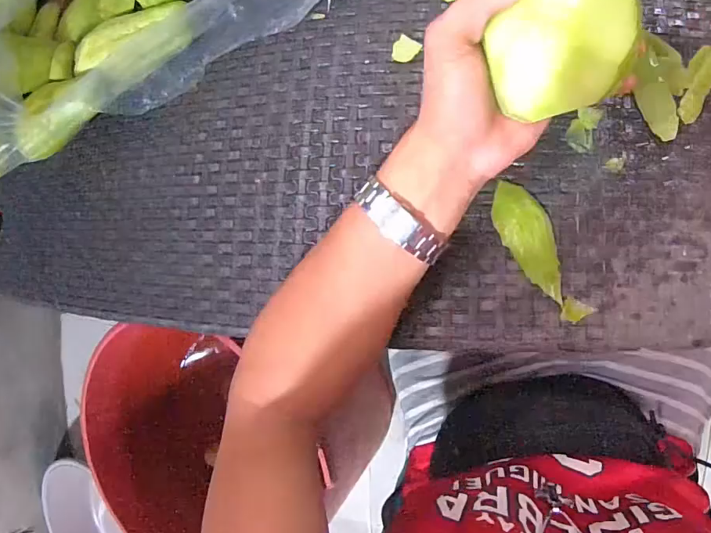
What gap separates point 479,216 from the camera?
343mm

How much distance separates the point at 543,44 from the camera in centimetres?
20.3

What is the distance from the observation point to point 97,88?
0.387m

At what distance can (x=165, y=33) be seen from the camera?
0.386 meters

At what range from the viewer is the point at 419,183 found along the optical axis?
0.281m

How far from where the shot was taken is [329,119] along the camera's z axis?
38.9 centimetres

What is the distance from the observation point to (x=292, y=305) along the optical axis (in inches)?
12.22

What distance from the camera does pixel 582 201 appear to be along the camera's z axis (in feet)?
1.051

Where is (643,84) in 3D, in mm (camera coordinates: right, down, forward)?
(214, -142, 303)

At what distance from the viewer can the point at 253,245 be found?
39.6 centimetres
